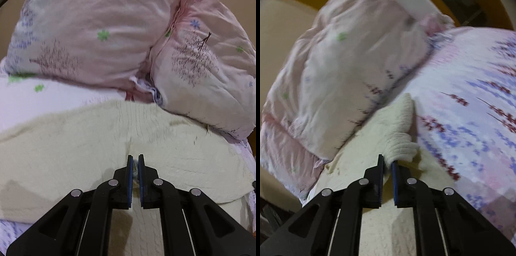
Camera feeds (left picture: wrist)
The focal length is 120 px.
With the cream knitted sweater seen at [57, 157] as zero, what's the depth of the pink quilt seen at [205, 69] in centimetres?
6.9 cm

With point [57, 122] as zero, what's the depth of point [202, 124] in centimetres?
14.6 cm

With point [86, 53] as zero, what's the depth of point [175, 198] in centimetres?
-12.9 cm

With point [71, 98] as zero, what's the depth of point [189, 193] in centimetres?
-14.7 cm

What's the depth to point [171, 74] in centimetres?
23.0 cm

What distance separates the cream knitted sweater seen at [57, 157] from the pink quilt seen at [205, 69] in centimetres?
30.7 cm

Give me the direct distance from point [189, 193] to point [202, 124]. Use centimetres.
30.3 cm

